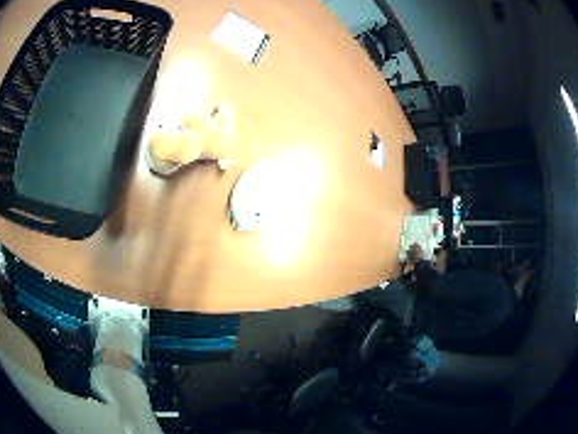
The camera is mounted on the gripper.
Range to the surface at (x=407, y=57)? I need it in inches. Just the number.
71.0
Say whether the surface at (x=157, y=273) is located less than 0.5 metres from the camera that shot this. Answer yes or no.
yes
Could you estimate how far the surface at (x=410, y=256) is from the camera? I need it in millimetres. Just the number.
1066
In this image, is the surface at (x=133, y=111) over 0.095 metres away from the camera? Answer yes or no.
yes
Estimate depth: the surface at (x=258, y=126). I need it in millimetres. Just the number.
421
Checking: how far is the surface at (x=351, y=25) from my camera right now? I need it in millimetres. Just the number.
1611
